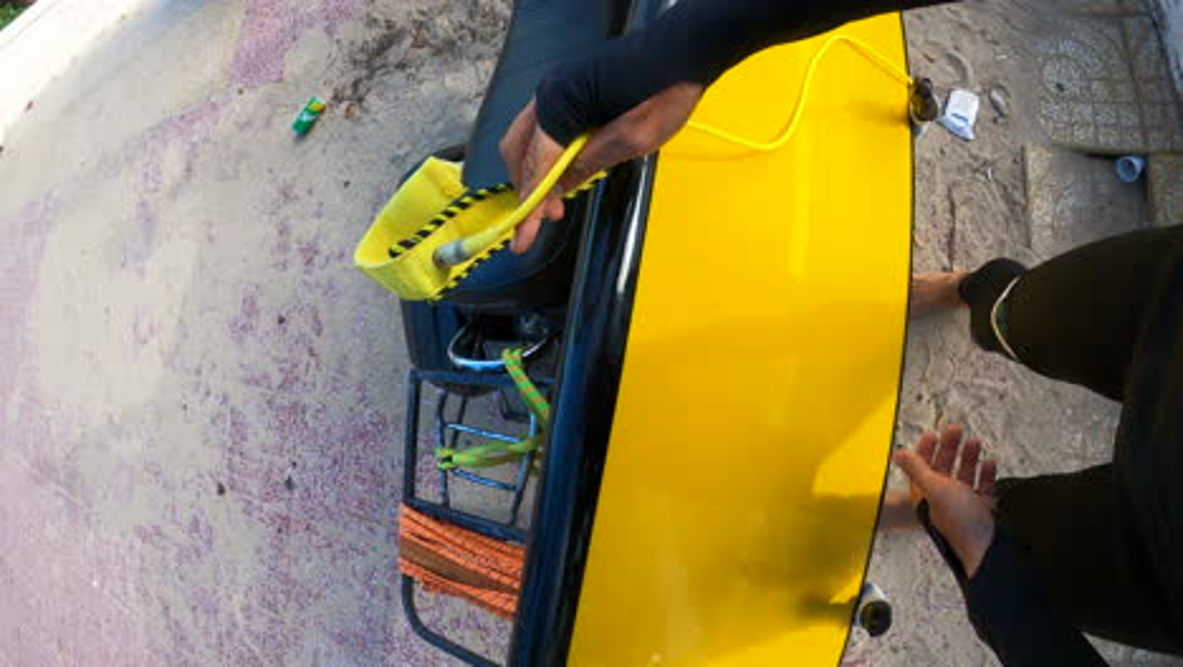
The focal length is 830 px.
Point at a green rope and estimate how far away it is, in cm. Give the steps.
Location: (504, 448)
Edge pixels: (456, 468), (534, 385)
Apparent size = √((534 − 456)² + (468 − 385)²) = 114 px
Actual size ≈ 17.4 cm
Depth = focal length × actual size ÷ apparent size = 830 × 17.4 ÷ 114 = 126.7 cm
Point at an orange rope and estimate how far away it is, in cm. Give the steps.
Location: (461, 562)
Edge pixels: (400, 531), (519, 589)
Apparent size = √((519 − 400)² + (589 − 531)²) = 132 px
Actual size ≈ 21.5 cm
Depth = focal length × actual size ÷ apparent size = 830 × 21.5 ÷ 132 = 135.2 cm
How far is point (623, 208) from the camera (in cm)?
116.0
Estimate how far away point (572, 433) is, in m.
1.112
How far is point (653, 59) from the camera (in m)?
0.910
